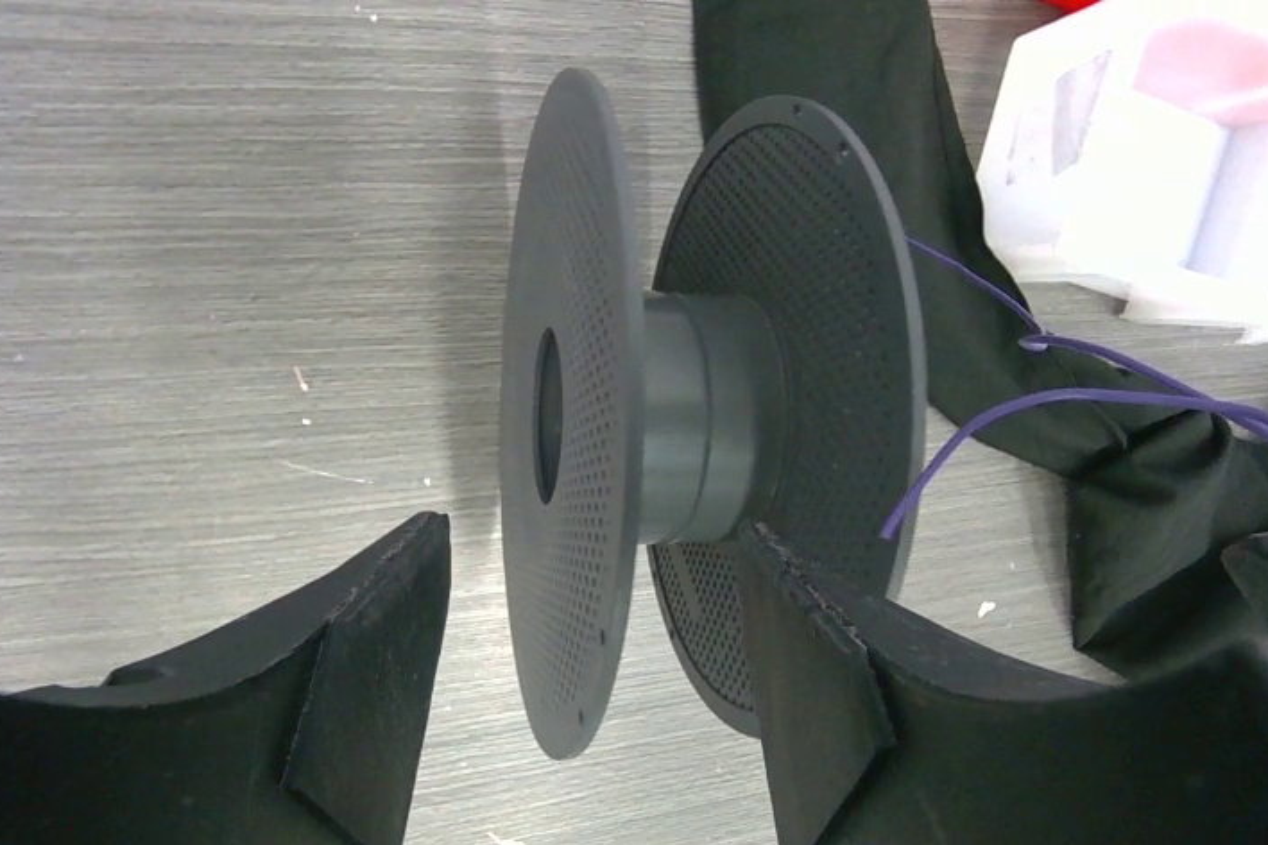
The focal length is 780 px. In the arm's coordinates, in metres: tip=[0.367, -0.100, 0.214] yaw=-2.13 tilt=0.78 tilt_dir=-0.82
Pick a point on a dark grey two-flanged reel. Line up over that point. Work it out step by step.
Dark grey two-flanged reel: pixel (711, 407)
Going straight down, the gripper lands at: (481, 420)
Error right in the picture ≈ 0.045 m
Error up in the picture ≈ 0.018 m
Picture right, in the arm's axes = (cos(yaw), sin(yaw)) = (cos(-2.13), sin(-2.13)) = (-0.531, -0.848)
Picture up, in the arm's axes = (-sin(yaw), cos(yaw)) = (0.848, -0.531)
Move = error right × picture right + error up × picture up = 0.045 × (-0.531, -0.848) + 0.018 × (0.848, -0.531) = (-0.009, -0.048) m
Target = tip + move = (0.367, -0.100) + (-0.009, -0.048) = (0.358, -0.148) m
Length of the move = √((-0.009)² + (-0.048)²) = 0.049 m
Lined up before the move (within 0.02 m)? 0.049 ≥ 0.02, so no
